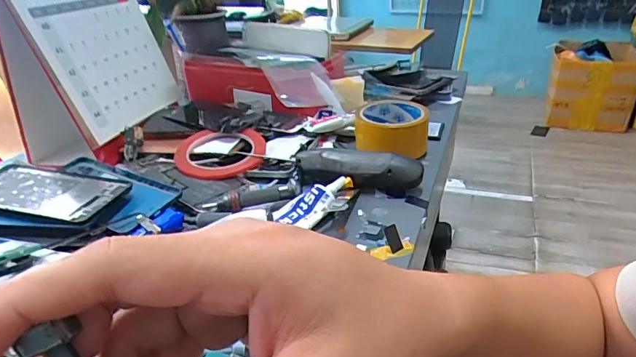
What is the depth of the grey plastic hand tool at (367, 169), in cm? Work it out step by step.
Edge pixels: (295, 164), (423, 174)
Physical size across the line of sight ≈ 14.4 cm
Apparent size = √((423 − 295)² + (174 − 164)²) = 128 px
Focal length ≈ 440 px
Depth = focal length × physical size ÷ apparent size = 440 × 14.4 ÷ 128 = 49.5 cm
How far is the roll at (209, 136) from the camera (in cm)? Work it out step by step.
Edge pixels: (173, 156), (265, 152)
Physical size across the line of sight ≈ 11.3 cm
Apparent size = √((265 − 173)² + (156 − 152)²) = 92 px
Depth = focal length × physical size ÷ apparent size = 440 × 11.3 ÷ 92 = 54.0 cm
